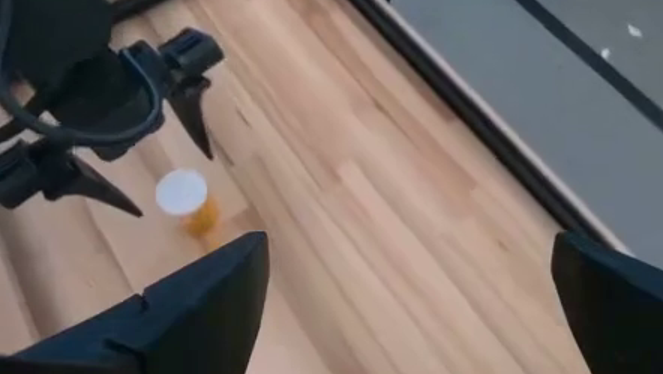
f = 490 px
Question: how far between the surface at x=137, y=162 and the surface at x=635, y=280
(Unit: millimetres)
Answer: 535 mm

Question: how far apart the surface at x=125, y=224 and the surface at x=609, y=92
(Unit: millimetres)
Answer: 1598 mm

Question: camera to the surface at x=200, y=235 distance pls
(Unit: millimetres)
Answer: 507 mm

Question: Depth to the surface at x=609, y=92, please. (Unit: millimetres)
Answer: 1562 mm

